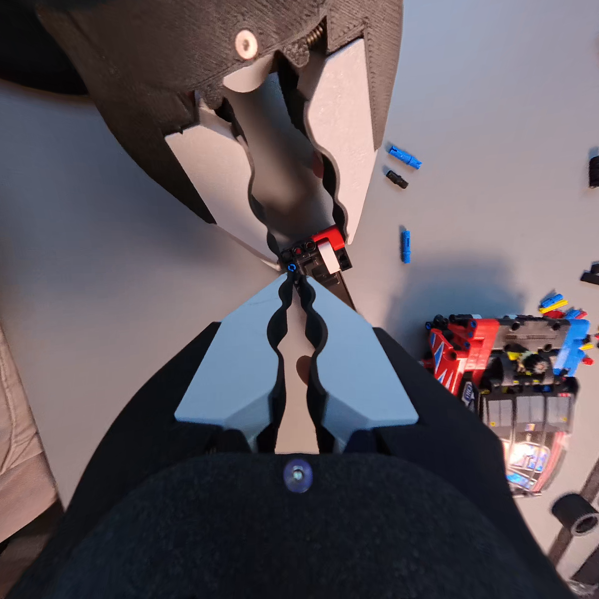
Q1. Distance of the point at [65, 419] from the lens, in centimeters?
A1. 20.0 cm

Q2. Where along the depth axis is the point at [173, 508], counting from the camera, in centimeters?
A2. 4.5 cm

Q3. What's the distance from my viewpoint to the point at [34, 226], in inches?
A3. 6.2 in

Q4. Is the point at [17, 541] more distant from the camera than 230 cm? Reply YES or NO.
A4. NO

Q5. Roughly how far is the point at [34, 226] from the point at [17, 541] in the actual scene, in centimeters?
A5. 186.0 cm

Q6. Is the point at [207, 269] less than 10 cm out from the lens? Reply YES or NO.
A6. NO

